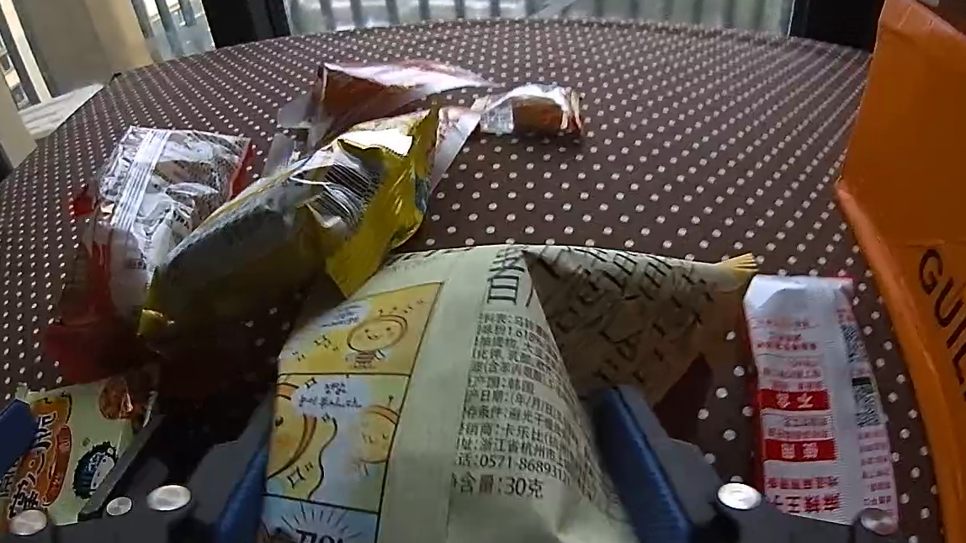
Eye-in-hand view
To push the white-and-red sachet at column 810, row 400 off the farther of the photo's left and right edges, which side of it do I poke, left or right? Right.
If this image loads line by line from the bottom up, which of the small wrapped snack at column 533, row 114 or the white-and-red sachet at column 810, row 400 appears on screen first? The white-and-red sachet.
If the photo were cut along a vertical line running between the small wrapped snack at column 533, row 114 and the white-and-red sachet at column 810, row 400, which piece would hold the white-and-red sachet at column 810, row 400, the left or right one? Right.
